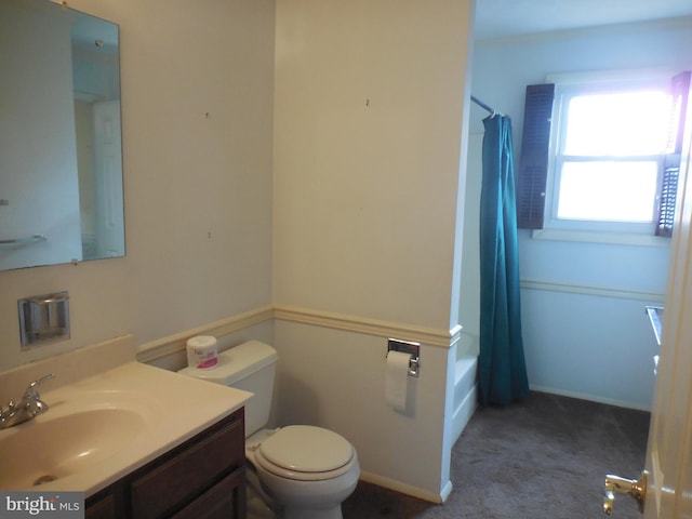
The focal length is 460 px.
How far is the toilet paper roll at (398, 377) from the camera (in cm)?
211.9
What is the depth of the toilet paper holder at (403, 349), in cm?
212.3
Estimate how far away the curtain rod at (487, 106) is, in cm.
286.9
